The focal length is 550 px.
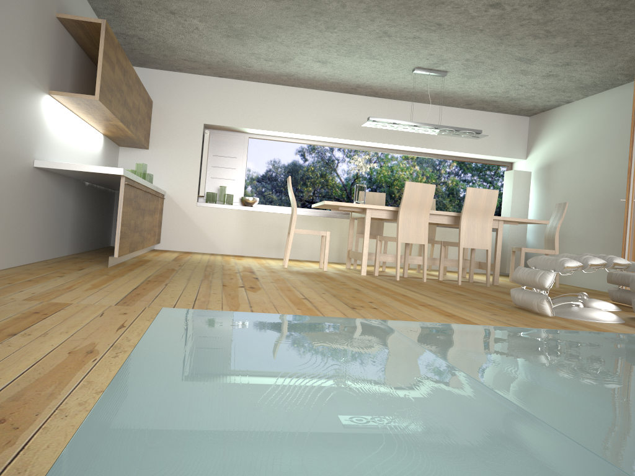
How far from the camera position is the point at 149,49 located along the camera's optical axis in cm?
665

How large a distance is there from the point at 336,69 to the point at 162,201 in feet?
9.45

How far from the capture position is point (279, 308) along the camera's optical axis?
2.99 meters

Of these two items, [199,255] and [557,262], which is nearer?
[557,262]

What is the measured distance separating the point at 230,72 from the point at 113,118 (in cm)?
246

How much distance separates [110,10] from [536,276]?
4.66 m

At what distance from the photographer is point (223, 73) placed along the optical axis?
7424 mm

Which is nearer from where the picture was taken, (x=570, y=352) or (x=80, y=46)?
(x=570, y=352)

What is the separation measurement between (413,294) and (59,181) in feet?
10.6

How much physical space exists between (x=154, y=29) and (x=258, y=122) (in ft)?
7.10

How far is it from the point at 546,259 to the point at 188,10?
12.9 feet

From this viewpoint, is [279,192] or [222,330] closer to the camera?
[222,330]

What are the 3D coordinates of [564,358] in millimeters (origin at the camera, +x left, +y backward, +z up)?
(-1020, -2269, -566)

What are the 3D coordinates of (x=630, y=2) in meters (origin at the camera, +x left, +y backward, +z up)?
(-2.49, -4.36, 1.74)

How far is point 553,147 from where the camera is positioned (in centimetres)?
777

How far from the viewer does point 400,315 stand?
3110 mm

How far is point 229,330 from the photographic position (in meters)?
2.27

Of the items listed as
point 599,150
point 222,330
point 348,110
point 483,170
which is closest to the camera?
point 222,330

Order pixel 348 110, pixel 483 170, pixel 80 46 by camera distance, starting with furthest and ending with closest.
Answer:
pixel 483 170, pixel 348 110, pixel 80 46

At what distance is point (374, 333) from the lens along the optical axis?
249 centimetres

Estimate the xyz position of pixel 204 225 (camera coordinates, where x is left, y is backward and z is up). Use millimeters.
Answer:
(1559, -7615, -52)

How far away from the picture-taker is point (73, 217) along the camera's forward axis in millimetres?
5423

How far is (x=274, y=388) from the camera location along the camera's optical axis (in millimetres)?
1512
